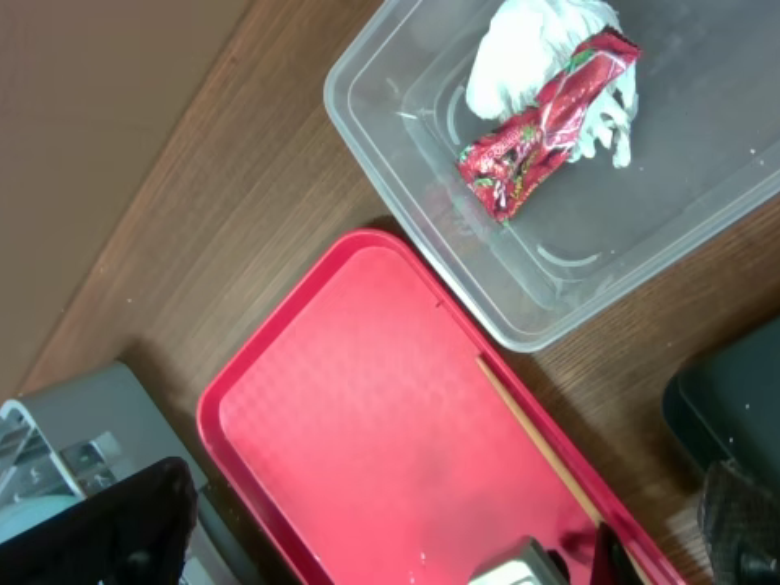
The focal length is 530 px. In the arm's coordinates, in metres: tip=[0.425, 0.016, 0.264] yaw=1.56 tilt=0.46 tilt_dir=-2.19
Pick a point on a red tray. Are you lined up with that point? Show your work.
Red tray: at (389, 472)
Where the gripper would land: (587, 306)
Error right in the picture ≈ -0.165 m
Error up in the picture ≈ -0.173 m
Picture right, in the arm's axes = (cos(yaw), sin(yaw)) = (cos(1.56), sin(1.56)) = (0.011, 1.000)
Picture up, in the arm's axes = (-sin(yaw), cos(yaw)) = (-1.000, 0.011)
Move = error right * picture right + error up * picture up = -0.165 * (0.011, 1.000) + (-0.173) * (-1.000, 0.011) = (0.171, -0.167) m
Target = tip + move = (0.425, 0.016) + (0.171, -0.167) = (0.596, -0.151) m
Distance to move = sqrt(0.171^2 + (-0.167)^2) = 0.239 m
Lined up (within 0.02 m)? 0.239 >= 0.02, so no
